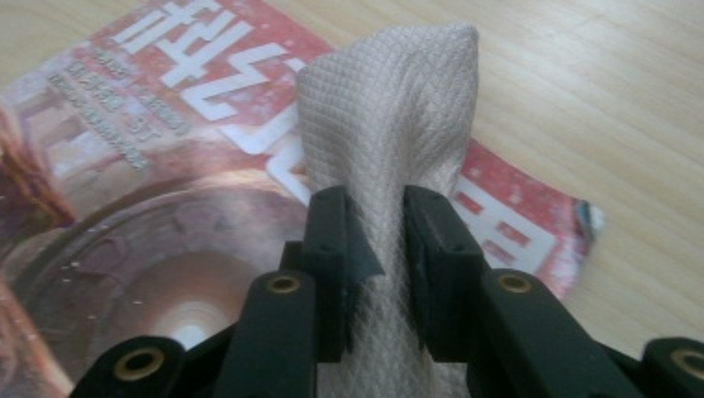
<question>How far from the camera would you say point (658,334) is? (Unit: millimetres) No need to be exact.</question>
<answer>117 mm</answer>
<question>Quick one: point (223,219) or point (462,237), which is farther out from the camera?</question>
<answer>Point (223,219)</answer>
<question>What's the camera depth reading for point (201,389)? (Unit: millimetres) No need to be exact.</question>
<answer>60 mm</answer>
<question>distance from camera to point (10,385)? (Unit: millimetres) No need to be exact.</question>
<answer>98 mm</answer>
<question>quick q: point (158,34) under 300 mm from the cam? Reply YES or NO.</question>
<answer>YES</answer>
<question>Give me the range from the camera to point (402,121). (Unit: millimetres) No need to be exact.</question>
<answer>96 mm</answer>
